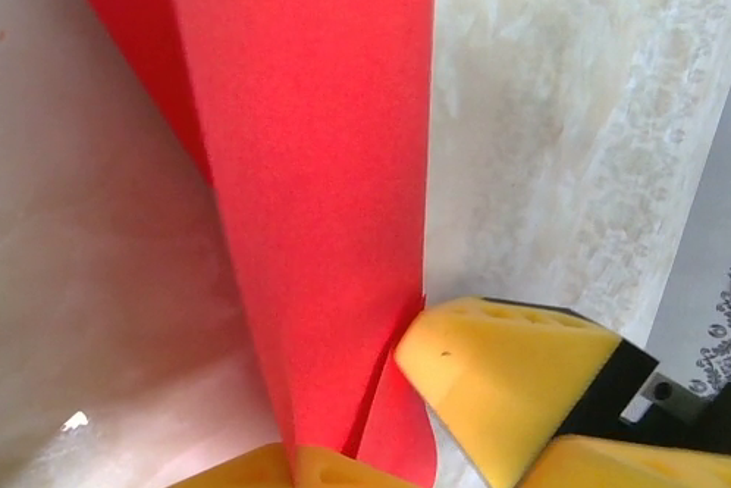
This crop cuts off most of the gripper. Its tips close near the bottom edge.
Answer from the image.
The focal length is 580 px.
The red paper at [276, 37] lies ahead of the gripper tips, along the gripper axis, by 3.1 cm.
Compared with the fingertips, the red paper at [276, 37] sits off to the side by 0.3 cm left.
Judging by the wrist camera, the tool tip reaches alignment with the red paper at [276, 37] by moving up.
